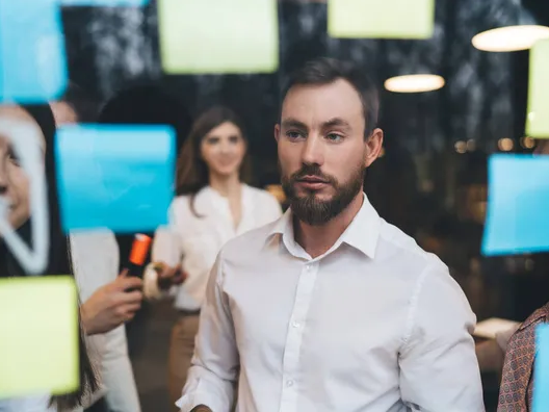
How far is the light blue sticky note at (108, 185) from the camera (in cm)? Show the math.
Opposite edges: (57, 178), (174, 178)
True size ≈ 8.7 cm
Size in the image = 174 - 57 = 117 px
Focal length ≈ 1090 px
Distance from the camera = focal length × true size / size in the image = 1090 × 8.7 / 117 = 81.1 cm
